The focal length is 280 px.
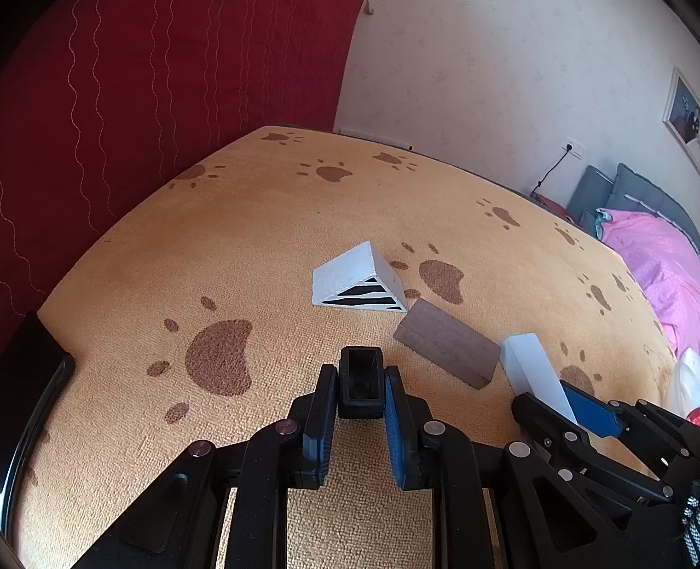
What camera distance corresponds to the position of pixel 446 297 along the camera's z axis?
0.187 meters

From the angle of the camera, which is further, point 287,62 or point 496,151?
point 496,151

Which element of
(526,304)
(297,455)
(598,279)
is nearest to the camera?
(297,455)

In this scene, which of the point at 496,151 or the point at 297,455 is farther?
the point at 496,151

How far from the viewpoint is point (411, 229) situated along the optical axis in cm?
23.9

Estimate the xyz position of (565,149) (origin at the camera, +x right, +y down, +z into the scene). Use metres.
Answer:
(1.266, -0.829, 1.179)

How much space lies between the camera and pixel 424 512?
0.090 m

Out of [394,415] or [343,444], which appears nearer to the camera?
[394,415]

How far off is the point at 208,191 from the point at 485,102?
1542 mm

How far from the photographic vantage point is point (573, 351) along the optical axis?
17.4 centimetres

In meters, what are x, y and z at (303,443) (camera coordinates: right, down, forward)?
(-0.014, 0.045, 0.071)

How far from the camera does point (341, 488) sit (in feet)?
0.310

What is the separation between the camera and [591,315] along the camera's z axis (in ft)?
0.713

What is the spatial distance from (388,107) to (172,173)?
4.550ft

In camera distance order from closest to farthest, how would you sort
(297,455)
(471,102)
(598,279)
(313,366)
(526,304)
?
(297,455) → (313,366) → (526,304) → (598,279) → (471,102)

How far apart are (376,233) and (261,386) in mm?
150

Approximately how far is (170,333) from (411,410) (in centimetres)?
12.5

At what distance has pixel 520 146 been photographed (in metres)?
1.261

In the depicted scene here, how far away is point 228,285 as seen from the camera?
0.159 metres

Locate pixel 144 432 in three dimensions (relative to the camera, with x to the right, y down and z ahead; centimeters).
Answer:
(-9.3, 6.4, 8.9)

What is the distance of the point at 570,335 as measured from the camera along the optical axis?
187 mm

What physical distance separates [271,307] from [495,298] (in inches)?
6.35

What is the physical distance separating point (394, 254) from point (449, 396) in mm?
112
